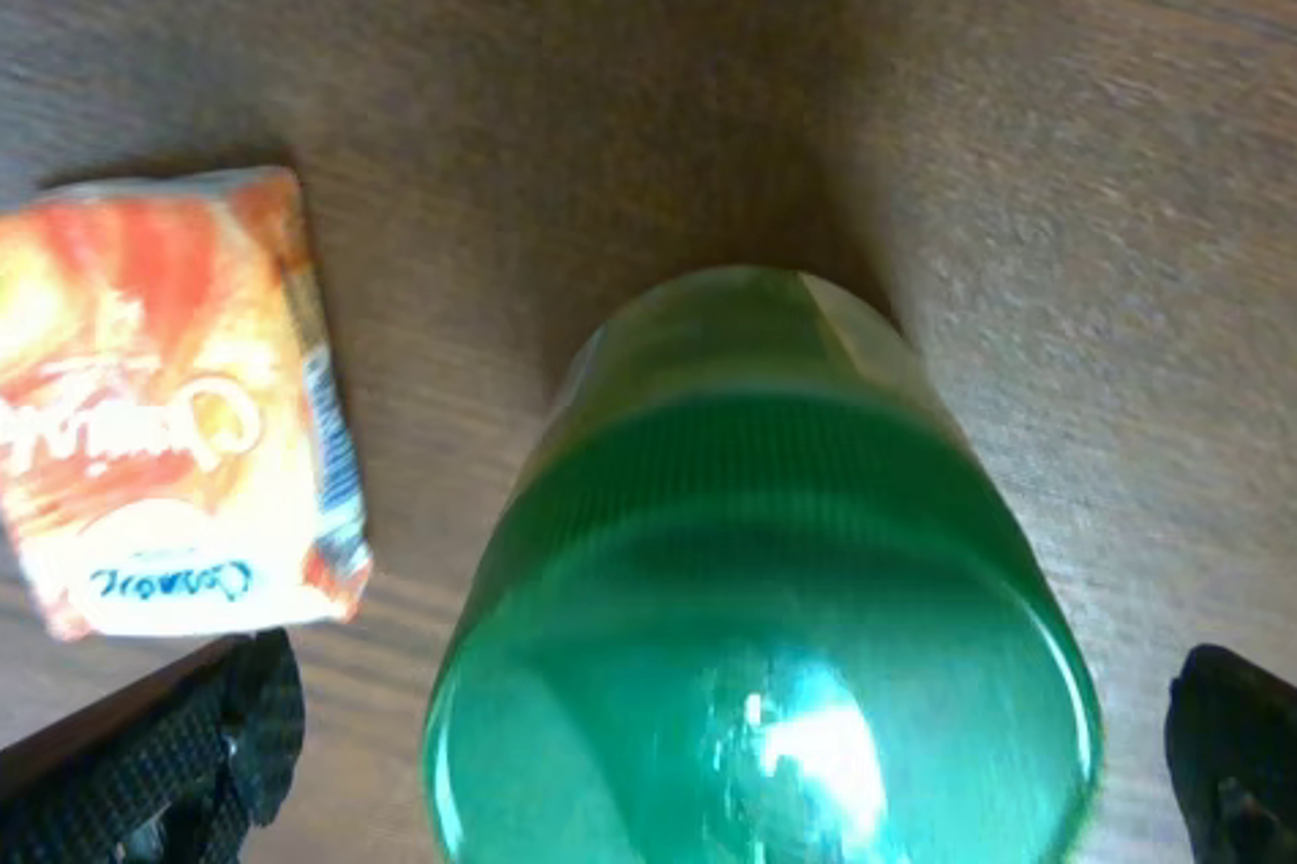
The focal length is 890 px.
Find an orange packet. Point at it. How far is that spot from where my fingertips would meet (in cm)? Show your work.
Where the fingertips would meet: pixel (706, 695), depth ≈ 9.5 cm
Orange packet: pixel (121, 314), depth ≈ 12.9 cm
Forward = object depth - fingertip depth = 12.9 - 9.5 = 3.4 cm
Right of the fingertips ≈ -8.6 cm
Down from the fingertips ≈ -4.3 cm
Distance = √(forward² + right² + down²) = √(3.4² + (-8.6)² + (-4.3)²) = 10.2 cm
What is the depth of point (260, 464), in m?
0.137
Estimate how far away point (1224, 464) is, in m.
0.166
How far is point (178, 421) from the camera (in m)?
0.133
